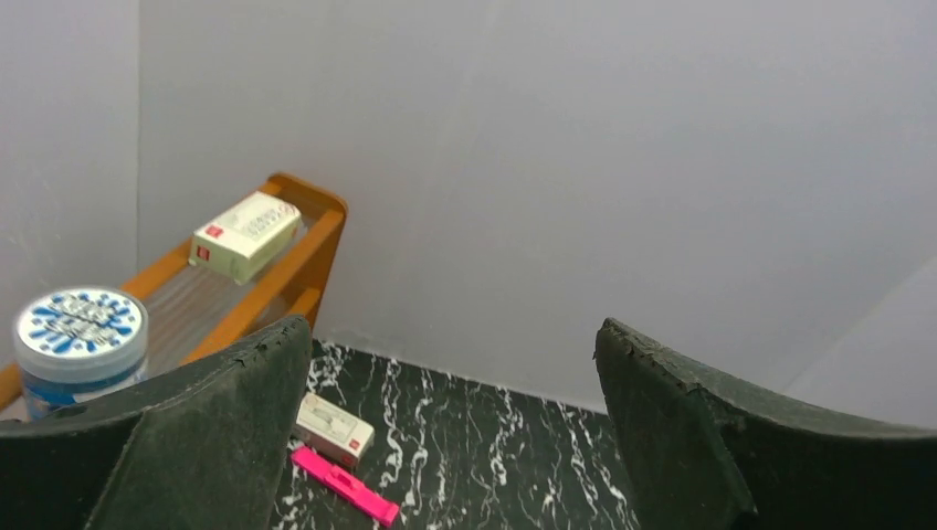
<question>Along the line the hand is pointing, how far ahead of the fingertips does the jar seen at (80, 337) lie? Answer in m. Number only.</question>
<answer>0.067</answer>
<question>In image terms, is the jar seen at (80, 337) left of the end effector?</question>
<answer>yes</answer>
